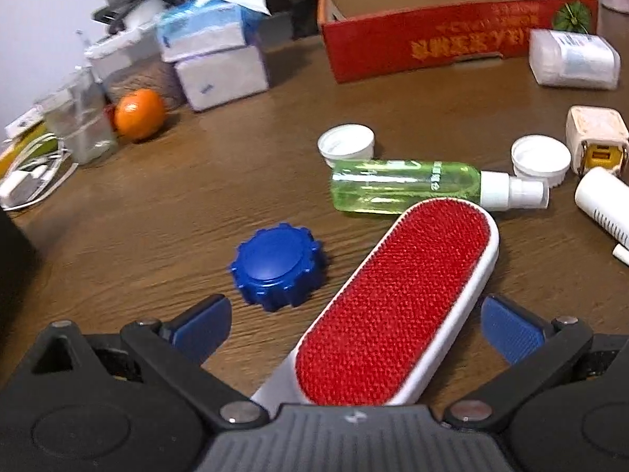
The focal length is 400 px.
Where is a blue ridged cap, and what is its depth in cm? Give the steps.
Pixel: (276, 266)
Opposite edges: (233, 280), (325, 254)
Apparent size = √((325 - 233)² + (280 - 254)²) = 96 px
Real size ≈ 5.4 cm
Depth = focal length · real size / apparent size = 400 · 5.4 / 96 = 22.5 cm
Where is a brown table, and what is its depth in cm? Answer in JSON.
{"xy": [149, 218], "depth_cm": 29.6}
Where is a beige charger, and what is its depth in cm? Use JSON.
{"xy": [597, 139], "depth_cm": 21.9}
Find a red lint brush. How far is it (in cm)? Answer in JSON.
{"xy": [402, 308], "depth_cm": 15.9}
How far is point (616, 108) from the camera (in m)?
0.297
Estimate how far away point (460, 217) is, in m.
0.195
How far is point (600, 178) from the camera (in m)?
0.198
